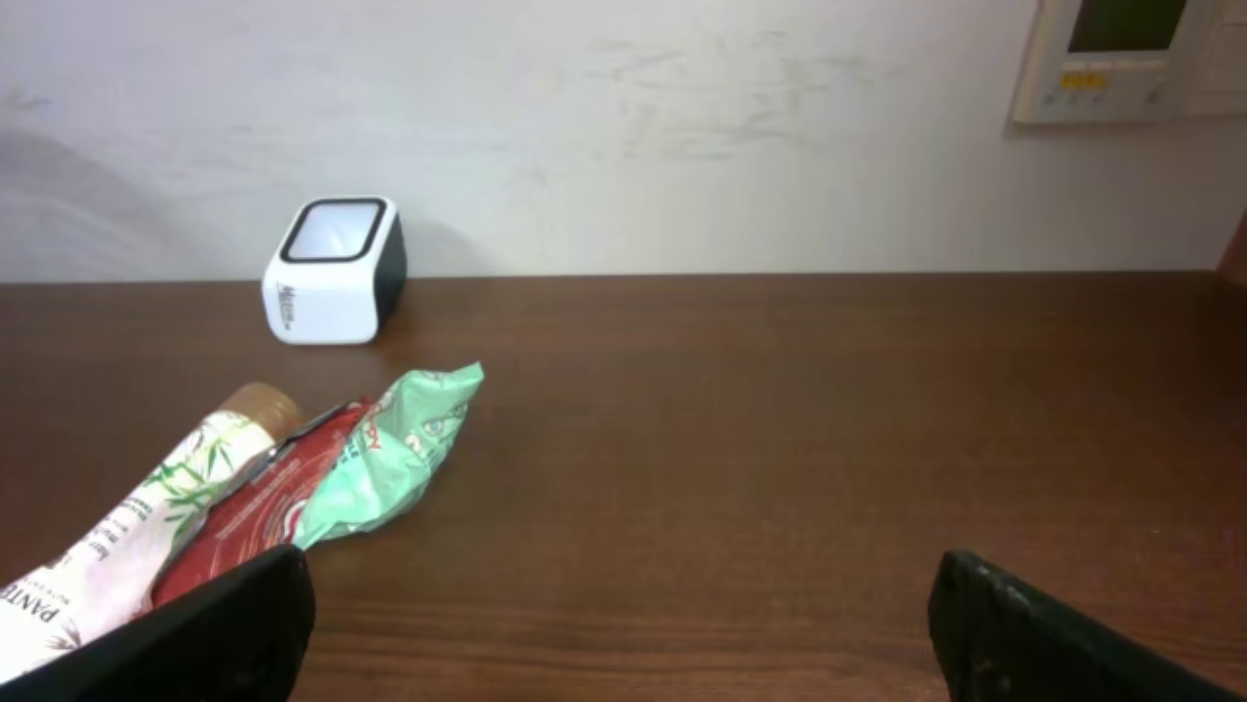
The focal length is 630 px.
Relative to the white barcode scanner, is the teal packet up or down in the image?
Down
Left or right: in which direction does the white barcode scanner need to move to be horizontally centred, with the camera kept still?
Right
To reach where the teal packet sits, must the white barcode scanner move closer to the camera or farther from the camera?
Closer
